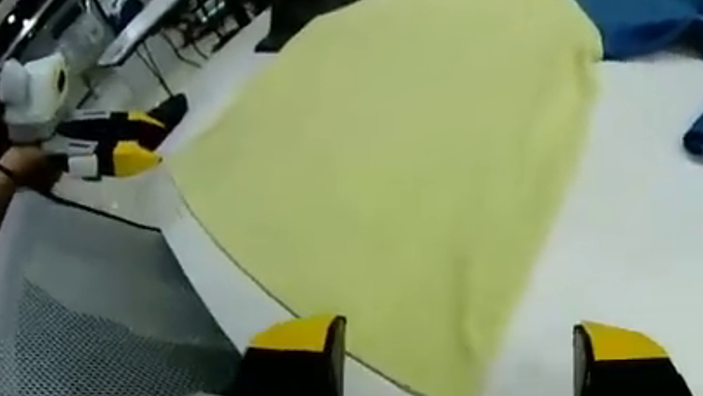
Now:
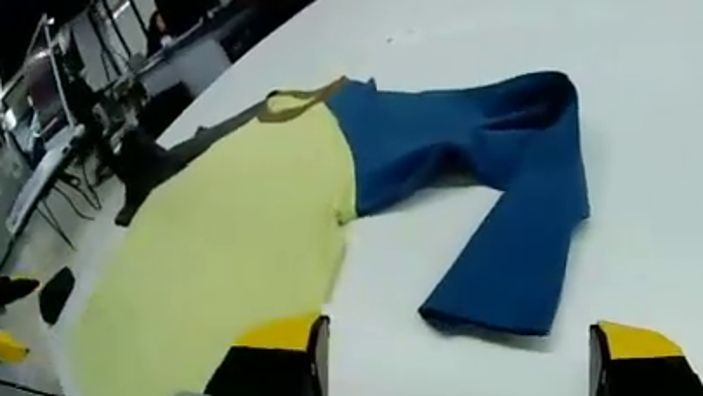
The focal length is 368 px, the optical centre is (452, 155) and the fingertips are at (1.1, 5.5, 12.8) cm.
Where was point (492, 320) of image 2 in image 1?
out of view
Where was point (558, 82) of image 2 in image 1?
out of view
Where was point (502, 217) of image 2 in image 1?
out of view
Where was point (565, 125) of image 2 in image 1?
out of view
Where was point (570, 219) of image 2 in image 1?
out of view
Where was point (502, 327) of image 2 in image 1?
out of view
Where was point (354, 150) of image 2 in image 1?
[585, 8]
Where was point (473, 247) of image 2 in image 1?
out of view
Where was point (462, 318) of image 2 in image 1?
out of view
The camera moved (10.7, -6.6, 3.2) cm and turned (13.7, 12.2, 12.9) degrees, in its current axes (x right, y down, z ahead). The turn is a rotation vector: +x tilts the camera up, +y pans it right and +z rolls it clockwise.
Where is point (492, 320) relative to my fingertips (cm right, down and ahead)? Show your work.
In image 1: out of view, so can't triangulate
Depth by eye ≈ 15.2 cm
Right of the camera ≈ 1.7 cm
Down from the camera ≈ 7.4 cm
From the fingertips = (right, down, depth) - fingertips = (1.7, 7.4, 15.2) - (1.1, 5.5, 12.8) = (0.6, 1.9, 2.4) cm
Between the fingers? no
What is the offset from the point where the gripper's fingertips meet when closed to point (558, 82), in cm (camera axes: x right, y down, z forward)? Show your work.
In image 1: out of view, so can't triangulate
Depth by eye ≈ 24.1 cm
Right of the camera ≈ 7.2 cm
Down from the camera ≈ -5.0 cm
From the fingertips = (right, down, depth) - fingertips = (7.2, -5.0, 24.1) - (1.1, 5.5, 12.8) = (6.1, -10.5, 11.3) cm
Between the fingers? no
